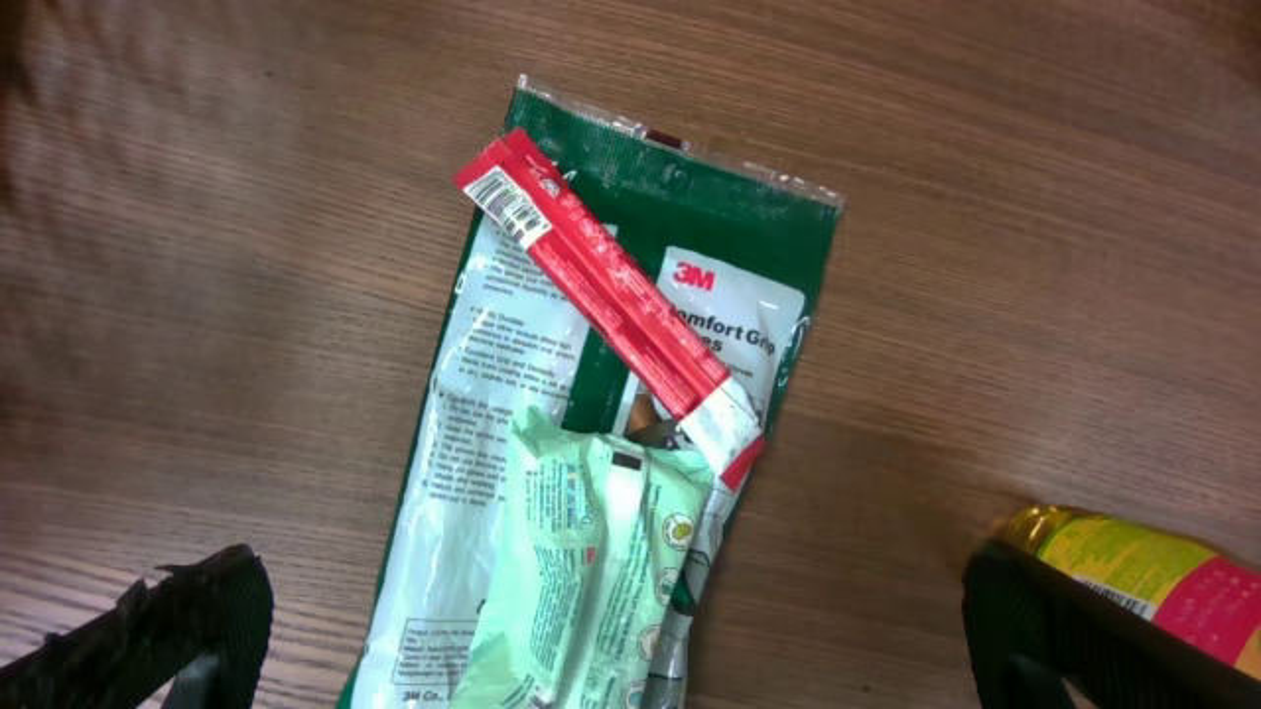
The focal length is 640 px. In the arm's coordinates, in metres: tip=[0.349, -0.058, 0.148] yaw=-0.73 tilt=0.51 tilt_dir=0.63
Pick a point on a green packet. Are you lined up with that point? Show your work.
Green packet: at (605, 495)
Spot straight below the gripper: (587, 469)
Offset right in the picture: about 0.007 m
Offset up in the picture: about -0.009 m
Picture right, in the arm's axes = (cos(yaw), sin(yaw)) = (cos(-0.73), sin(-0.73)) = (0.745, -0.667)
Picture up, in the arm's axes = (-sin(yaw), cos(yaw)) = (0.667, 0.745)
Move = offset right * picture right + offset up * picture up = 0.007 * (0.745, -0.667) + (-0.009) * (0.667, 0.745) = (-0.001, -0.011) m
Target = tip + move = (0.349, -0.058) + (-0.001, -0.011) = (0.348, -0.069) m
Length of the move = sqrt((-0.001)^2 + (-0.011)^2) = 0.011 m
Lined up (within 0.02 m)? 0.011 < 0.02, so yes
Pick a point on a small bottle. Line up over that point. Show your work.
Small bottle: at (1171, 580)
Spot straight below the gripper: (587, 469)
Offset right in the picture: about 0.196 m
Offset up in the picture: about -0.036 m
Picture right, in the arm's axes = (cos(yaw), sin(yaw)) = (cos(-0.73), sin(-0.73)) = (0.745, -0.667)
Picture up, in the arm's axes = (-sin(yaw), cos(yaw)) = (0.667, 0.745)
Move = offset right * picture right + offset up * picture up = 0.196 * (0.745, -0.667) + (-0.036) * (0.667, 0.745) = (0.122, -0.158) m
Target = tip + move = (0.349, -0.058) + (0.122, -0.158) = (0.471, -0.216) m
Length of the move = sqrt(0.122^2 + (-0.158)^2) = 0.200 m
Lined up before moving (within 0.02 m)? 0.200 >= 0.02, so no
